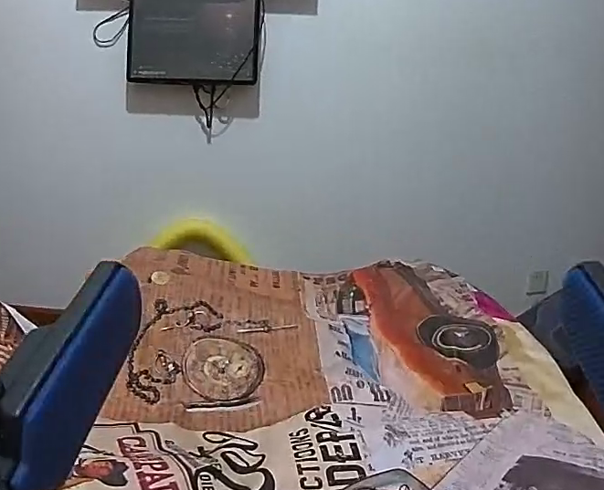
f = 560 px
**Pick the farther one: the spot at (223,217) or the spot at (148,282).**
The spot at (223,217) is farther.

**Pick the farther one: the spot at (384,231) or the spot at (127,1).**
The spot at (384,231) is farther.

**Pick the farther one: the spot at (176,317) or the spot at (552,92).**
The spot at (552,92) is farther.

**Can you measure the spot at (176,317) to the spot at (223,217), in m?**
Close to 0.87 m.

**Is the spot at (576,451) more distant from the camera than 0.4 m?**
Yes.

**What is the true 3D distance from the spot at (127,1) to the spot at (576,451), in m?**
Best guess: 1.62 m.

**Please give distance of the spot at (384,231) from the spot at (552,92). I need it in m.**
0.76 m

